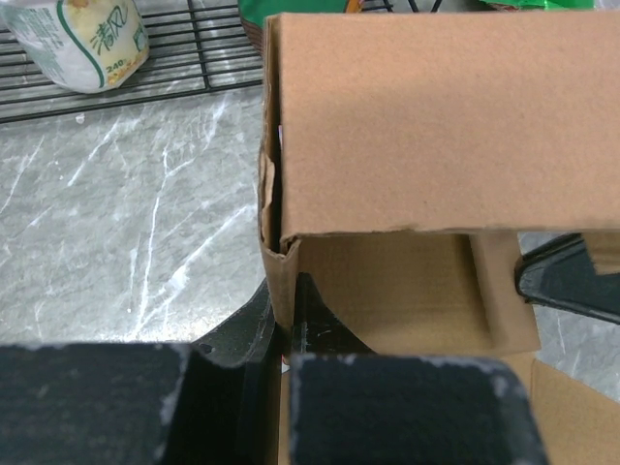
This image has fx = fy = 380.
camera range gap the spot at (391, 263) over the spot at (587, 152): 9.6 centimetres.
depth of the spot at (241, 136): 36.0 centimetres.
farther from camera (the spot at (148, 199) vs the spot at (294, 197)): The spot at (148, 199).
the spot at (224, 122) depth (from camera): 36.3 centimetres.
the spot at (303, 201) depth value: 6.2 centimetres.
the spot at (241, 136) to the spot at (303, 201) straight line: 31.7 centimetres.
